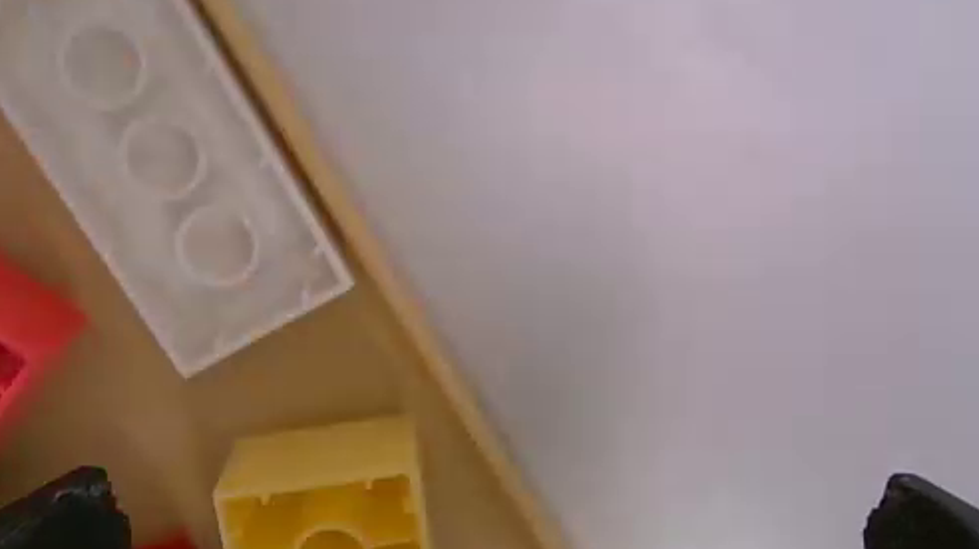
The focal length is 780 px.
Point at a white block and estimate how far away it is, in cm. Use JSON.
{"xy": [90, 48], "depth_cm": 11.7}
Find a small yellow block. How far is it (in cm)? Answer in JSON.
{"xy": [321, 506], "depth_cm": 12.6}
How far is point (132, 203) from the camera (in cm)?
12.2
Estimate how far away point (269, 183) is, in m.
0.123
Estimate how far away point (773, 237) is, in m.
0.148
